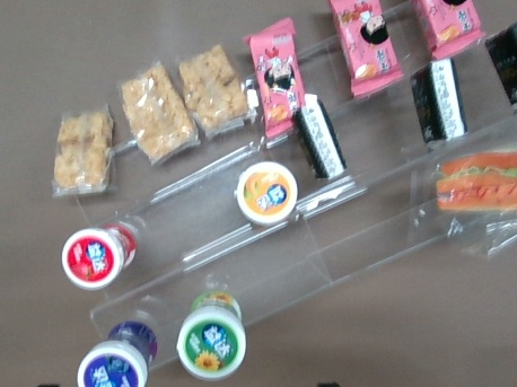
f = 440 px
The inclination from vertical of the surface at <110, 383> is 87 degrees.
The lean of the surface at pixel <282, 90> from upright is 86 degrees.
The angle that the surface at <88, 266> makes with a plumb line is 87 degrees.
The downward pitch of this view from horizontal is 87 degrees.
